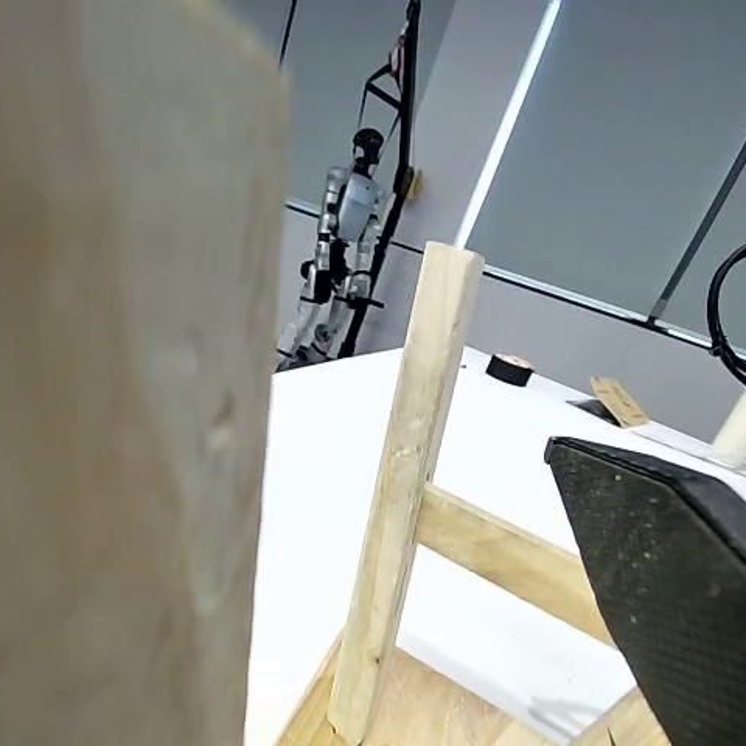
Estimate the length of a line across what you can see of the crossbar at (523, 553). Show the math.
Actual span ~ 2.6 cm
Opposite edges: (505, 589), (534, 534)
Span in pixels = sqrt((534 - 505)**2 + (589 - 534)**2) = 62 px
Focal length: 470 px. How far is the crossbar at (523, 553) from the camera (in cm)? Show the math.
Distance = focal length * actual span / span in pixels = 470 * 2.6 / 62 = 19.7 cm
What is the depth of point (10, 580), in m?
0.040
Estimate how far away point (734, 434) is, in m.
1.008
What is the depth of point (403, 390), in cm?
17.9
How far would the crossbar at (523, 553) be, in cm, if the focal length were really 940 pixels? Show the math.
Distance = focal length * actual span / span in pixels = 940 * 2.6 / 62 = 39.4 cm
